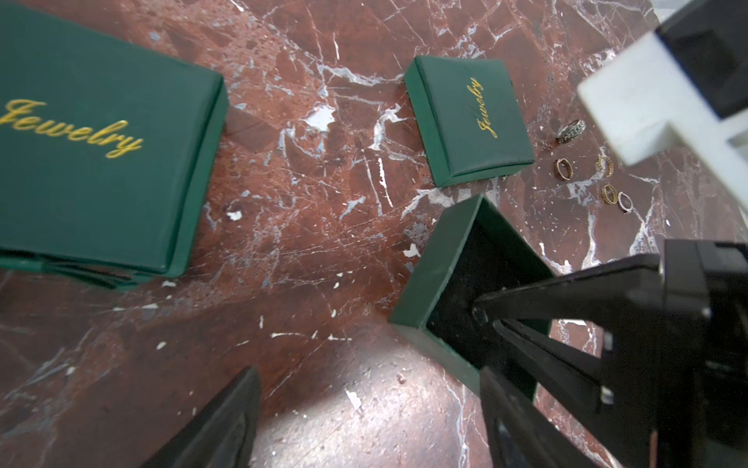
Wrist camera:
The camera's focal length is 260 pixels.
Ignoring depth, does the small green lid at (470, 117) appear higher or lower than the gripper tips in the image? Higher
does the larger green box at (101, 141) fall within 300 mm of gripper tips Yes
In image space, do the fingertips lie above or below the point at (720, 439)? Above
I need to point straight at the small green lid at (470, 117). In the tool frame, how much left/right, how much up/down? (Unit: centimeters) 6.9 cm right, then 7.2 cm up
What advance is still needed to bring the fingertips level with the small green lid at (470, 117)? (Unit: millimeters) 138 mm
